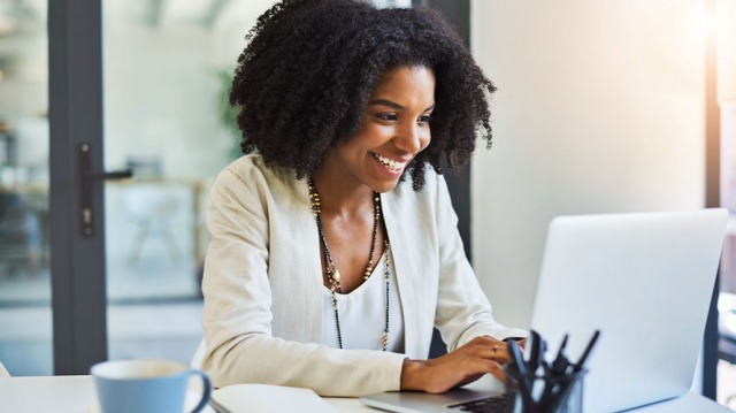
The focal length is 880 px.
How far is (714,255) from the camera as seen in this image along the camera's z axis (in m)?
1.16

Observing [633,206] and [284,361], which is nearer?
[284,361]

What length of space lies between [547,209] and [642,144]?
0.32m

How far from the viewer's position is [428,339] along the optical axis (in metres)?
1.65

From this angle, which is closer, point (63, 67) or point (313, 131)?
point (313, 131)

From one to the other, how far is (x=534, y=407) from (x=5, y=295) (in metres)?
2.29

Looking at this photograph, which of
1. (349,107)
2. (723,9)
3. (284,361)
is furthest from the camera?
(723,9)

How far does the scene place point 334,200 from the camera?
168cm

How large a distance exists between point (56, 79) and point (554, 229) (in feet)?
6.91

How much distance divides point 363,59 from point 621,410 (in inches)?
29.6

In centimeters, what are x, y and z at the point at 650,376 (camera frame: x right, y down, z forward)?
(37, 22, 116)

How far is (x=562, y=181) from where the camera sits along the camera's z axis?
2.52m

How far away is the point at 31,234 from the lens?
2.73 metres

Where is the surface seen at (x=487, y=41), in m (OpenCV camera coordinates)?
(0.37, -0.51, 2.71)

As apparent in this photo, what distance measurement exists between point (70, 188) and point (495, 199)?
1.31 metres

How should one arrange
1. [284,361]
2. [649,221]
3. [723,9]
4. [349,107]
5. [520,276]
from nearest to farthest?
1. [649,221]
2. [284,361]
3. [349,107]
4. [723,9]
5. [520,276]

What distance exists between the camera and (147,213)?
2836 mm

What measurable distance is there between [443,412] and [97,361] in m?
1.88

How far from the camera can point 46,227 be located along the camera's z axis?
2.72 m

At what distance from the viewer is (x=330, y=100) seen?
5.17 feet

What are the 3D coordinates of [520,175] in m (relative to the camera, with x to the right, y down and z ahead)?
(0.46, -0.09, 2.63)

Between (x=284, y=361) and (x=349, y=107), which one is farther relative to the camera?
(x=349, y=107)

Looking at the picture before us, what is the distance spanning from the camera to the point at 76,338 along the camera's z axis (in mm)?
2719
